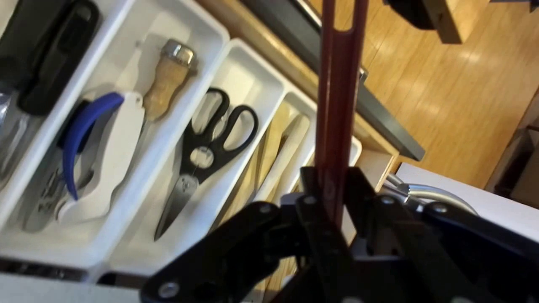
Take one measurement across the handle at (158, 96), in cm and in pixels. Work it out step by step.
Real span ≈ 6.7 cm
Opposite edges: (147, 120), (176, 62)
Span in pixels = √((176 − 147)² + (120 − 62)²) = 65 px
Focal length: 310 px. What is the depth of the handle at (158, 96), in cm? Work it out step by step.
Distance from the camera = focal length × real span ÷ span in pixels = 310 × 6.7 ÷ 65 = 32.0 cm
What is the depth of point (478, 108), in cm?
250.9
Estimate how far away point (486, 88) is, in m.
2.480
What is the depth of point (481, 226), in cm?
10.7
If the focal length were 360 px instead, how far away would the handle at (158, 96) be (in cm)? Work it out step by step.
Distance from the camera = focal length × real span ÷ span in pixels = 360 × 6.7 ÷ 65 = 37.1 cm
